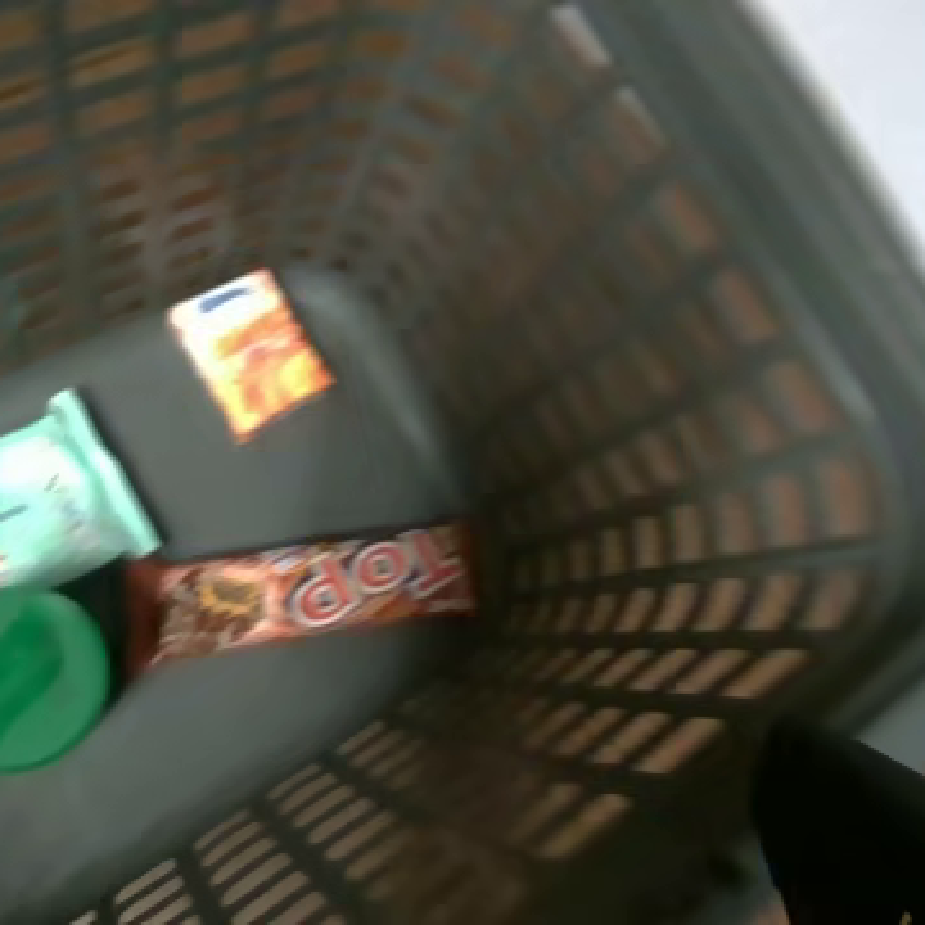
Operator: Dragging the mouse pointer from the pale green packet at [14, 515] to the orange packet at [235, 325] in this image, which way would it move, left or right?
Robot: right
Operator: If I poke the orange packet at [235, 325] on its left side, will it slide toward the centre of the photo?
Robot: yes
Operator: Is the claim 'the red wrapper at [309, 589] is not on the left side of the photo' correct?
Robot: no
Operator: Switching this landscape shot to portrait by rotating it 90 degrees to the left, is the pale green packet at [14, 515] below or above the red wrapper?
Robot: below
